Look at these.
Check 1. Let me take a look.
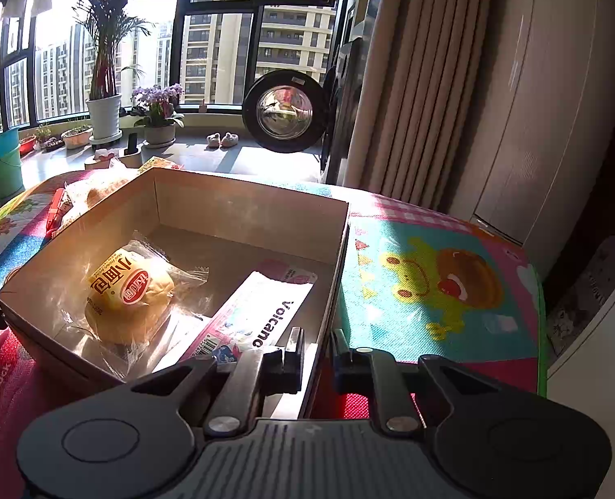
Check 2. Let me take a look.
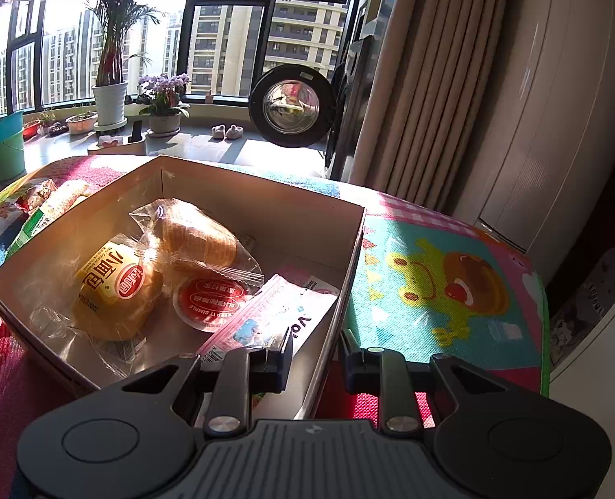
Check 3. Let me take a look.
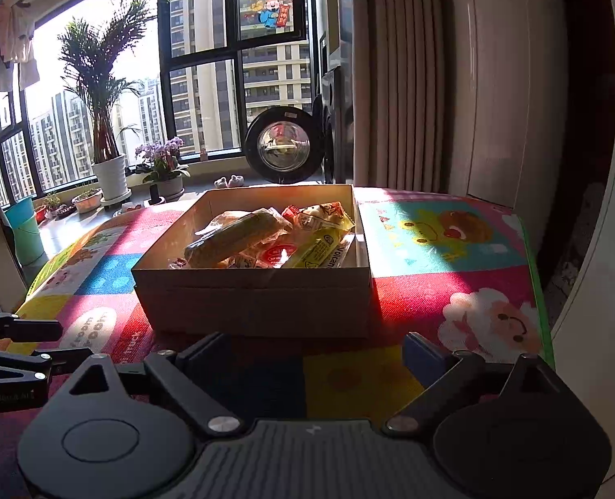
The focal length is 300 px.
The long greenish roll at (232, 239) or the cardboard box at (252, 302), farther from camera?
long greenish roll
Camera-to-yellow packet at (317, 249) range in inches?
12.0
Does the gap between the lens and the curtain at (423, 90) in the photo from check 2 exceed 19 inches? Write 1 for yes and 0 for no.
1
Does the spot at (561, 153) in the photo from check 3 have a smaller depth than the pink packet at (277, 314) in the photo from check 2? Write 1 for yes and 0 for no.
0
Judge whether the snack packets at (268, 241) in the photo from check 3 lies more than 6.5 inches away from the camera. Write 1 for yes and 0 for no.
1
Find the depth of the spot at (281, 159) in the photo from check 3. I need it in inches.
76.3
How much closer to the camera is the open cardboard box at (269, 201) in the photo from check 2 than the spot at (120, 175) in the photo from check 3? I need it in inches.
80.8
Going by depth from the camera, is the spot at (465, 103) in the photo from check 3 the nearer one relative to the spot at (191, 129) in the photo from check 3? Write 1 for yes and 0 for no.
1
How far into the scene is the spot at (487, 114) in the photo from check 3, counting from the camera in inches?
24.7
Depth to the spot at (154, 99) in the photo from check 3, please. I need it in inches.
92.7
